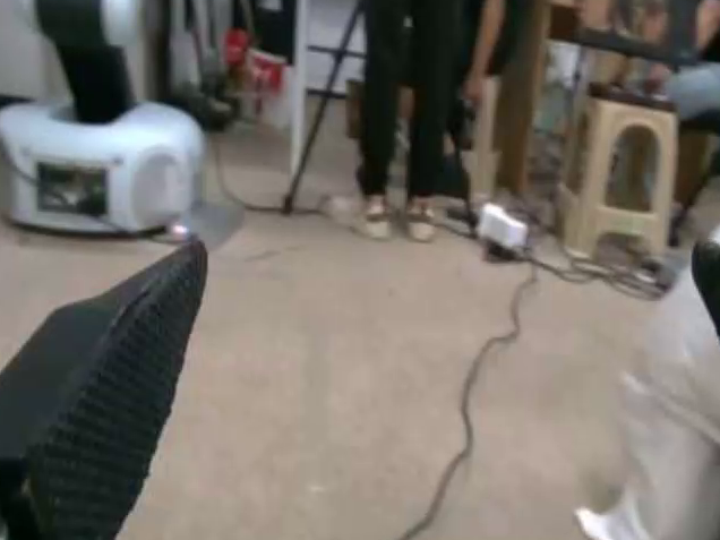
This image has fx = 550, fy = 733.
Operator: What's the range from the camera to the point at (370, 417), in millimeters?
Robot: 1026 mm
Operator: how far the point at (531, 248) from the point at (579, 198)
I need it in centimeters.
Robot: 23.1 cm
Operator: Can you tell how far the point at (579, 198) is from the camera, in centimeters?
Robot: 195.7 cm
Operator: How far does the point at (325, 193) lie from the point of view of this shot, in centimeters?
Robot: 215.9 cm
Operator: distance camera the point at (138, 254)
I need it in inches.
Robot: 58.8 in
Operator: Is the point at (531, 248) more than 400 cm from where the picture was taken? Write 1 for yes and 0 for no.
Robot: 0
